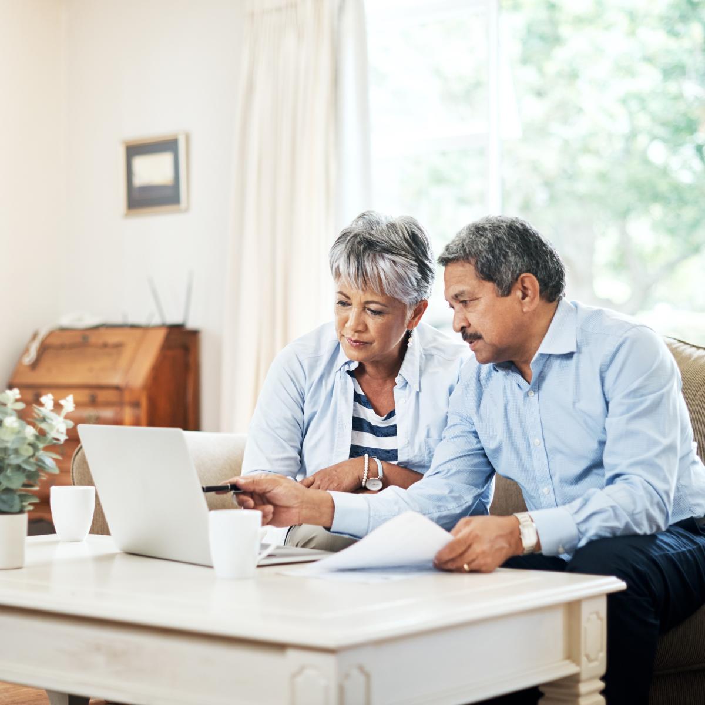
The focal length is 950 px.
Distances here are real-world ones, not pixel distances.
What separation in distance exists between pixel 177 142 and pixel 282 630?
11.9 feet

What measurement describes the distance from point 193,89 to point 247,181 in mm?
597

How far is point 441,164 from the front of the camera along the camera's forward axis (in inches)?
169

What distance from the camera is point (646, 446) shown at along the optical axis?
156 cm

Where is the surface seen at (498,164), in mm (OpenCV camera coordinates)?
(582, -751, 3801)

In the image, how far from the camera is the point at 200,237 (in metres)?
4.26

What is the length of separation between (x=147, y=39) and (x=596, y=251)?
106 inches

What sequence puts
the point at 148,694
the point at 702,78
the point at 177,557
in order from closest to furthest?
the point at 148,694 < the point at 177,557 < the point at 702,78

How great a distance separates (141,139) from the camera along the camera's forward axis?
173 inches

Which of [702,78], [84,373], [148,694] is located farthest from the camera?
[702,78]

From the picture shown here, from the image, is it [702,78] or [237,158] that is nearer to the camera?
[237,158]

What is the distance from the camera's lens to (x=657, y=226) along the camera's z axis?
5.19m

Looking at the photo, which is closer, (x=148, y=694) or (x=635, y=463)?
(x=148, y=694)

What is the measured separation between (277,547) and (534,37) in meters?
4.34

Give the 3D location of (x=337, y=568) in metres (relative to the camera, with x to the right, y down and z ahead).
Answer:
(-0.02, 0.31, 1.35)

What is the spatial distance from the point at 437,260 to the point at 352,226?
0.86ft

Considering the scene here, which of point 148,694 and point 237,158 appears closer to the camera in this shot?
point 148,694

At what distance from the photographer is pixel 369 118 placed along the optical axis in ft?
12.6

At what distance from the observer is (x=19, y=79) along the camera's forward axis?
438 cm

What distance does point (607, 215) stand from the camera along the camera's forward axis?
5367 mm

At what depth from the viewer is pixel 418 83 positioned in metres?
4.21

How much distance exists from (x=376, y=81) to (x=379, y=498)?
2.90m

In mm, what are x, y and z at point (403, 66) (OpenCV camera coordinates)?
(227, -1262, 4207)
